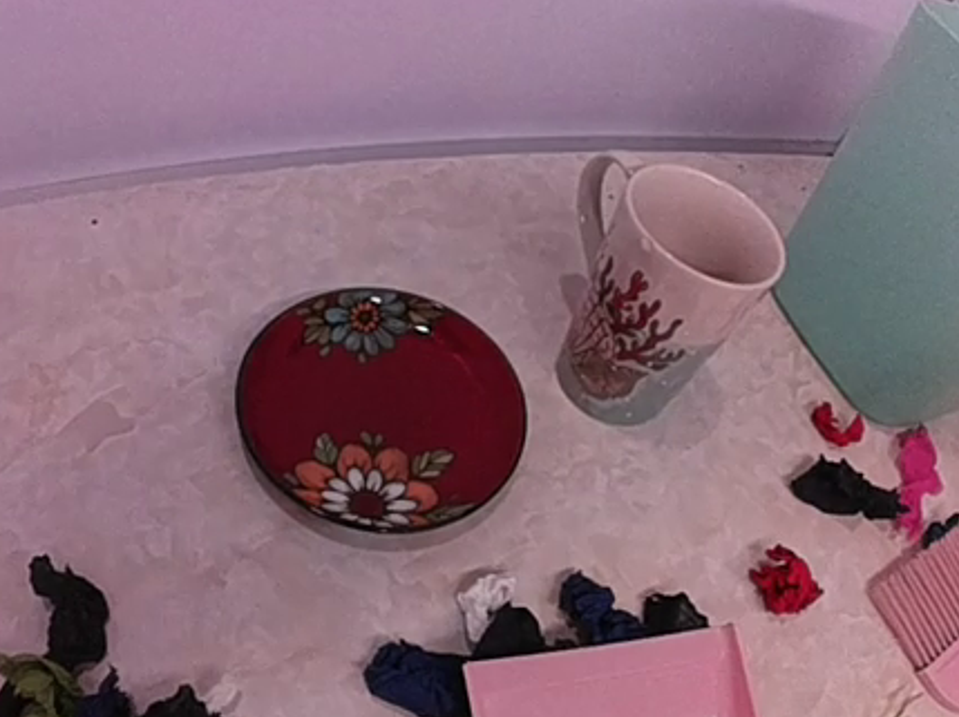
To push the beige cup off the farther of the photo's left and right edges, which side of it do I poke, right or left?
right

Drag the beige cup horizontally toward the nearest side edge of the frame. Which of its sides is at the front, right or left?
right

